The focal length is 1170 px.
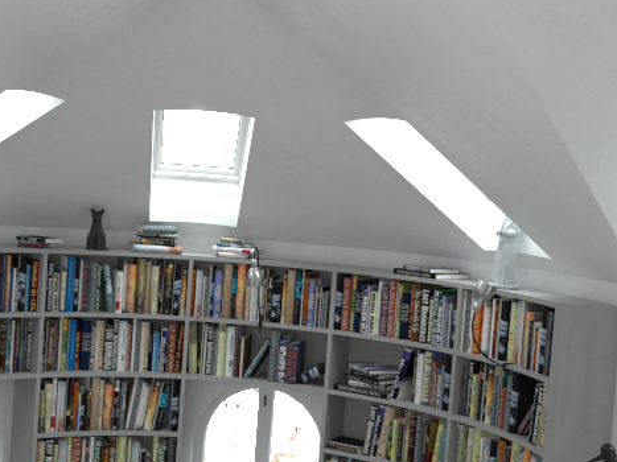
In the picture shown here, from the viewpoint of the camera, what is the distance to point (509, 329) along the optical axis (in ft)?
21.5

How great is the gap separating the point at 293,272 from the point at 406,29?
3.41 metres

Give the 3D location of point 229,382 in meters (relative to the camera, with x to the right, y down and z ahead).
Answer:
(-0.51, 0.98, 7.53)

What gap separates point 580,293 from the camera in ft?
21.1

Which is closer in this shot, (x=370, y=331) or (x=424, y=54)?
(x=424, y=54)

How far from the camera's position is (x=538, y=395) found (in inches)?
243

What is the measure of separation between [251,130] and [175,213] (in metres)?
1.09

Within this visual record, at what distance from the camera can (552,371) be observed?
5968mm

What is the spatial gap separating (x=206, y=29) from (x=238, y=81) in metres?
0.44

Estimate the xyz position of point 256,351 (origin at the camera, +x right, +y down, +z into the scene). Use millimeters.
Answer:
(-334, 783, 7557)

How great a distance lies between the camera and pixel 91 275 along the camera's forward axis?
7338 millimetres

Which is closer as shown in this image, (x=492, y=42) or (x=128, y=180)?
(x=492, y=42)

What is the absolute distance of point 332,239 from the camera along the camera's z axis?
7.65m

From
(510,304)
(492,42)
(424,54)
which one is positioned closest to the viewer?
(492,42)

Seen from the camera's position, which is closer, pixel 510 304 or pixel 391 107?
pixel 391 107

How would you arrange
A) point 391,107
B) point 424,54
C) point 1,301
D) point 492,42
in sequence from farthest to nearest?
point 1,301 > point 391,107 > point 424,54 > point 492,42

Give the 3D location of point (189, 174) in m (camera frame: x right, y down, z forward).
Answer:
(-0.78, -0.37, 7.62)

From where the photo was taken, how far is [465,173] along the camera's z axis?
6.07 m

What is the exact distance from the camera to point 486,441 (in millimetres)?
6738

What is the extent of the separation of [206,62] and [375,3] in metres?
2.19

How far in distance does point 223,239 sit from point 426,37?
11.9ft

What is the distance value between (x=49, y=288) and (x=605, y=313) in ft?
11.1

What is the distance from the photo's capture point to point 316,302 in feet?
24.3
